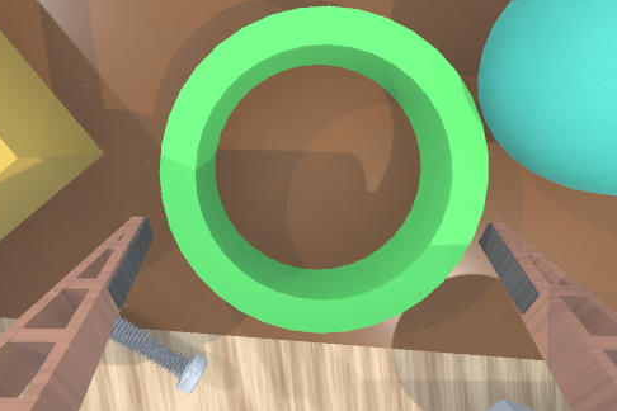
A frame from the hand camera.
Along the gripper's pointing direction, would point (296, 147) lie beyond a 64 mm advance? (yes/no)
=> no
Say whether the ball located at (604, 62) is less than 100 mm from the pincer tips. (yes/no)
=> yes
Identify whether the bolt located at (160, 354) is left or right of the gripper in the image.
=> left
